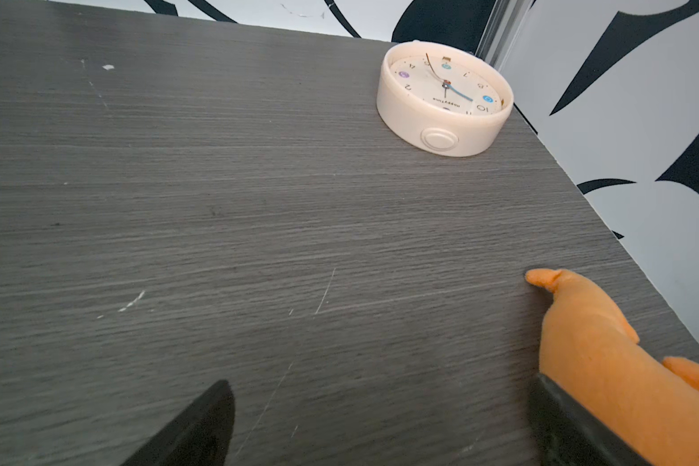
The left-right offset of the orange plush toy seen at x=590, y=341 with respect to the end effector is 84 millimeters to the right.
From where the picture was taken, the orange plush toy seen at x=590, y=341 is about 129 millimeters away.
